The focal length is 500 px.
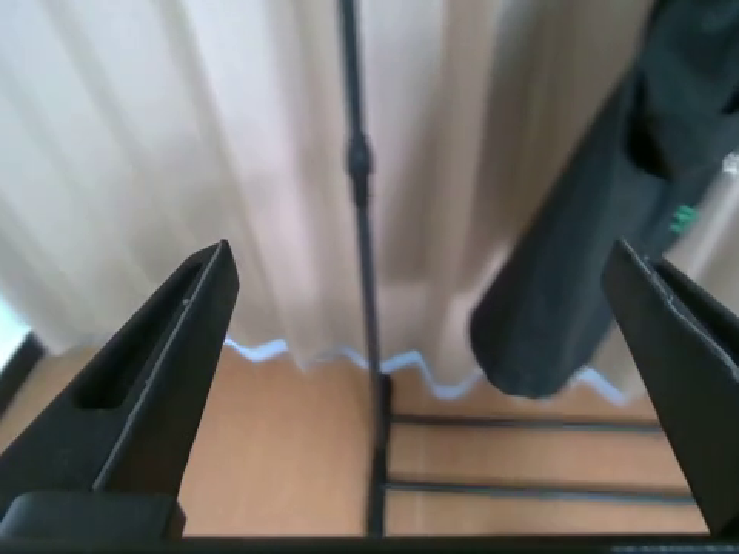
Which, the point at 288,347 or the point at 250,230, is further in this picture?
the point at 288,347

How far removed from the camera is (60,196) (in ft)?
3.536

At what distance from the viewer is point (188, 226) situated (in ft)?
3.563

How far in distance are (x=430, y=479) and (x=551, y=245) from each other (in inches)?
35.61

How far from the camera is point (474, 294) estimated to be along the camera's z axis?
3.537 ft

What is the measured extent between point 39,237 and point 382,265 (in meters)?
0.815

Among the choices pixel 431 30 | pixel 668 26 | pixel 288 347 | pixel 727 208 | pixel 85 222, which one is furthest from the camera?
pixel 288 347

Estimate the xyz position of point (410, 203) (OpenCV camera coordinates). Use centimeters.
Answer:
(7.8, -14.0, 95.8)

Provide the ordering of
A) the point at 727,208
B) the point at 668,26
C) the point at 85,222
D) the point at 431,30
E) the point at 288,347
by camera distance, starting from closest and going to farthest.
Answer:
1. the point at 668,26
2. the point at 431,30
3. the point at 727,208
4. the point at 85,222
5. the point at 288,347

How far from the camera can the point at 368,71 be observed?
30.15 inches

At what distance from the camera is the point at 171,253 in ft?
3.816

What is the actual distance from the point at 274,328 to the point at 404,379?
1.228 ft

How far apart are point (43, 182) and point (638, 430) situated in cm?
146.2

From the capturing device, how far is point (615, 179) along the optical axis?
0.388 metres

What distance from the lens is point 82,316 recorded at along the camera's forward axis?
4.783ft

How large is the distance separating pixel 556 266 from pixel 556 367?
0.109 m

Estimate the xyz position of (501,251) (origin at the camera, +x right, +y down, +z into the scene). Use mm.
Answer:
(271, -53, 1027)

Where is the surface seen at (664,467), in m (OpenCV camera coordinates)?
(0.695, 0.449, 1.154)

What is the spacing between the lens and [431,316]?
117.3 cm

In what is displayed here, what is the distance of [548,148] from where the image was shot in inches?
32.91

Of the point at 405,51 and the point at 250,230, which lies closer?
the point at 405,51

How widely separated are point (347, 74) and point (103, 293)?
1.093 metres

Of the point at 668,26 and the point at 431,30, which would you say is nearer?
the point at 668,26
